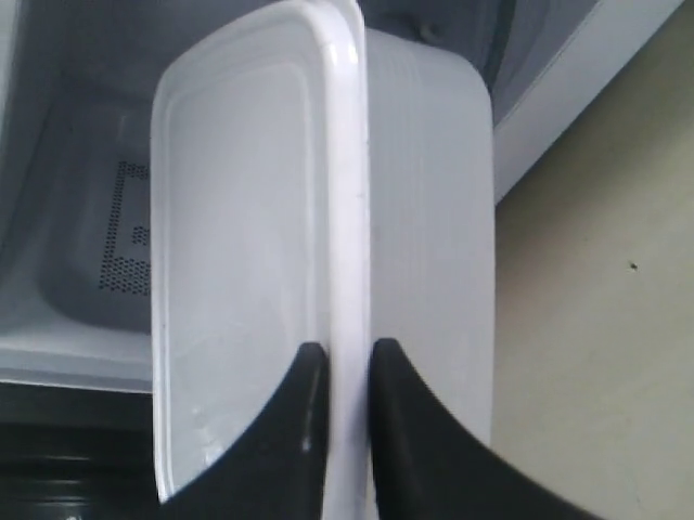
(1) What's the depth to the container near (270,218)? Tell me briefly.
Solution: Close to 6.3 inches.
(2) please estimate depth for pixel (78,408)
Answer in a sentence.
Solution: It's roughly 12.0 inches from the lens.
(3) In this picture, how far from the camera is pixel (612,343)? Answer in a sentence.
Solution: Its depth is about 8.6 inches.
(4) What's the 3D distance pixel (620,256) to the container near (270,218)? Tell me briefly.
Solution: roughly 6.0 inches
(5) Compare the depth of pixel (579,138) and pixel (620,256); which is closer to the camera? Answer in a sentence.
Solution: That would be pixel (620,256).
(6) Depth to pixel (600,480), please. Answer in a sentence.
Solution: It's about 8.2 inches away.
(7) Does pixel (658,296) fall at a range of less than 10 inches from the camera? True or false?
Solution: True.
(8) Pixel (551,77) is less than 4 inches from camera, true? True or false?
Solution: False.
